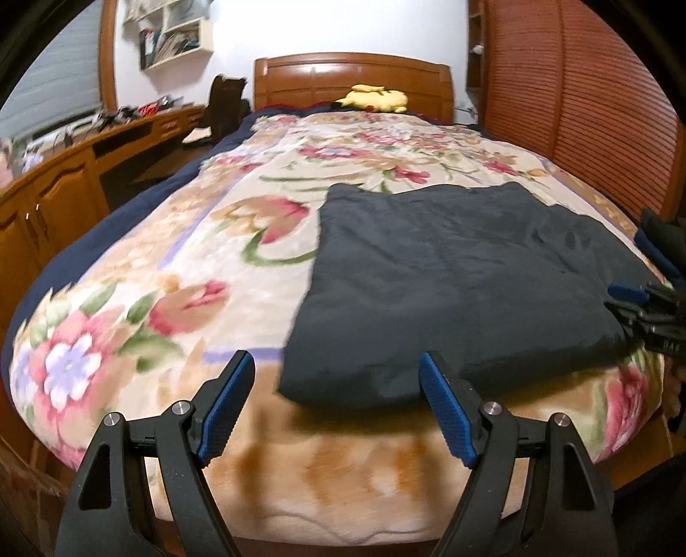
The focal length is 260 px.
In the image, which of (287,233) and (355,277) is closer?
(355,277)

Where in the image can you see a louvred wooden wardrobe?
(579, 112)

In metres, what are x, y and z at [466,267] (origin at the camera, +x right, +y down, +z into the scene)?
(0.091, -0.015, 0.172)

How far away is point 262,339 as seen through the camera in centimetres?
17.2

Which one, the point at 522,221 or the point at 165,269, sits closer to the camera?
the point at 165,269

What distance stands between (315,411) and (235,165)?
62.9cm

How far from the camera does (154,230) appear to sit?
331 mm

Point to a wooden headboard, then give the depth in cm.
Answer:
(352, 82), 135.3 cm

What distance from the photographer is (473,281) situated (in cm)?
15.6

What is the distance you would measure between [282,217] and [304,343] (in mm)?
248

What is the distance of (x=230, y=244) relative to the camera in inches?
11.24

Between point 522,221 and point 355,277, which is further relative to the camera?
point 522,221

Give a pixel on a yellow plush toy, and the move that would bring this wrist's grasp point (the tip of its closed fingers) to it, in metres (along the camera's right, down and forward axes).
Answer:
(373, 99), offset (0.217, -1.163, 1.160)

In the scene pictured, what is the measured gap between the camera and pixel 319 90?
1376 mm

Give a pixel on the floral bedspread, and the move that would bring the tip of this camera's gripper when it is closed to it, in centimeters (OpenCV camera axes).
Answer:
[180, 274], offset (-16.0, -4.8, 10.8)

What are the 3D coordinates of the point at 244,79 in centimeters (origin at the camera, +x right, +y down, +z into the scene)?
(-50.9, -114.2, 106.3)

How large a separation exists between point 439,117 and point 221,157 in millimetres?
1557

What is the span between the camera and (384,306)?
0.141 metres

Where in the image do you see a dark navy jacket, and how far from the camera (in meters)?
(450, 274), 0.165 meters

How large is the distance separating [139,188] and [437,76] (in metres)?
1.959

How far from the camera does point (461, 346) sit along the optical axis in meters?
0.124

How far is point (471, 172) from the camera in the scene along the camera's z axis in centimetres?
55.7
